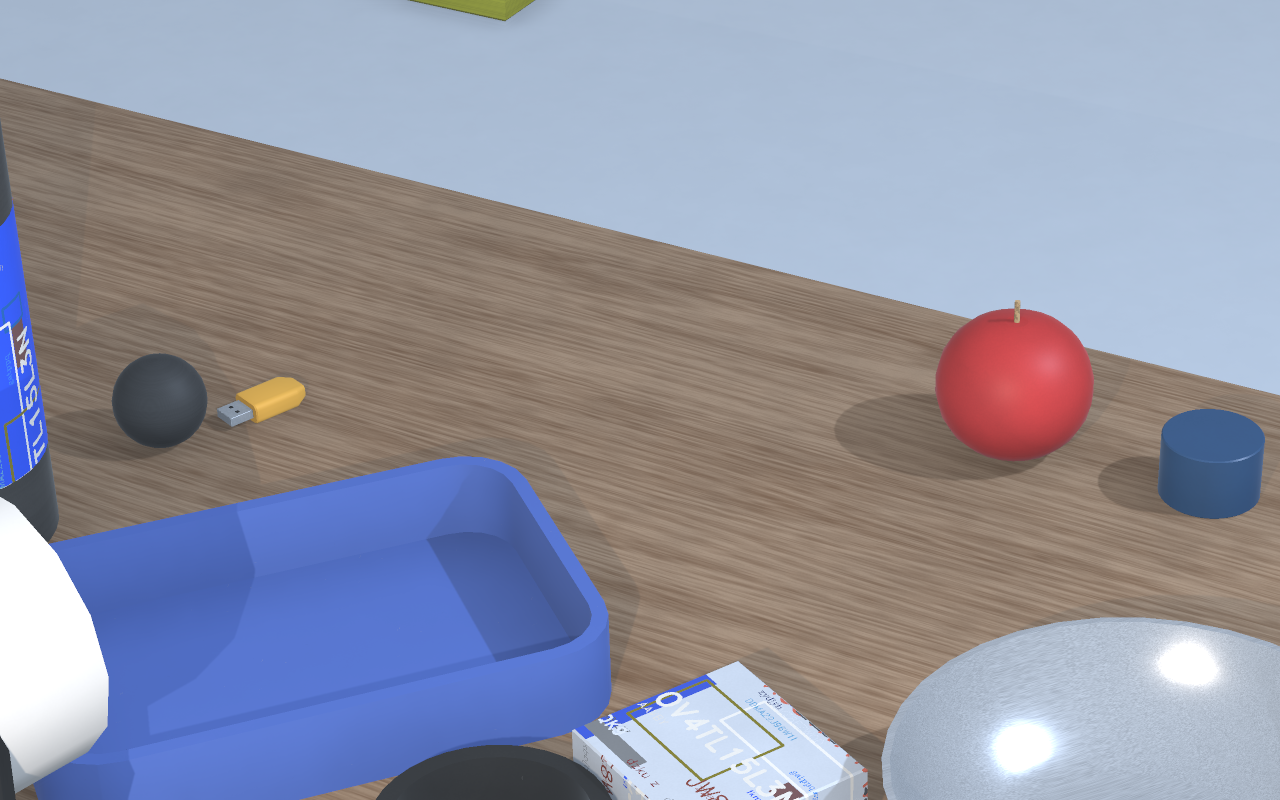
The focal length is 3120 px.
[request] Q: distance between the plug at (263, 401) and point (405, 796)? Give it in feet. A rough figure will do. Tell me briefly.
[reply] ~1 foot
[request] I'd like the distance from the camera to the cylinder at (1211, 463). Give it in feet. A rough figure will do. Tell me briefly.
[reply] About 4 feet.
[request] Depth estimate for the tray at (333, 636), please. Give it in feet. A rough figure will do. Tell me briefly.
[reply] Approximately 4 feet.
